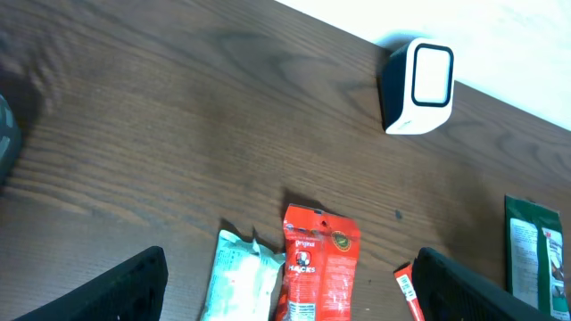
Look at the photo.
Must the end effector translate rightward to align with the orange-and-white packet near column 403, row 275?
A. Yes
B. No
A. Yes

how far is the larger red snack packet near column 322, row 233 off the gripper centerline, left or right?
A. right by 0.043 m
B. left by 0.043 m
A. right by 0.043 m

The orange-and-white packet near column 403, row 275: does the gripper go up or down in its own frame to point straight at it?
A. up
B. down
B. down

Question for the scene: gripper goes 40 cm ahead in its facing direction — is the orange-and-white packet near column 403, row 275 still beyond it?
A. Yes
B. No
B. No

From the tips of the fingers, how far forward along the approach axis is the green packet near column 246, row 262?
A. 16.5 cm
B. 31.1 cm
A. 16.5 cm

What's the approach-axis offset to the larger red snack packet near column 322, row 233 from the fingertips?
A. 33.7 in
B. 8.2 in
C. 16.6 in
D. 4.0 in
B. 8.2 in

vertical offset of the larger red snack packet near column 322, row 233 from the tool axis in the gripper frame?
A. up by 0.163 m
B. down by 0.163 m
B. down by 0.163 m

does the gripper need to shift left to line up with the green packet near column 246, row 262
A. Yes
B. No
A. Yes

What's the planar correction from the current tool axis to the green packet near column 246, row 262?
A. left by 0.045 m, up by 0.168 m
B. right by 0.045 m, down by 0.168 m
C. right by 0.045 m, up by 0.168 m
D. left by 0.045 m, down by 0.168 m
D. left by 0.045 m, down by 0.168 m

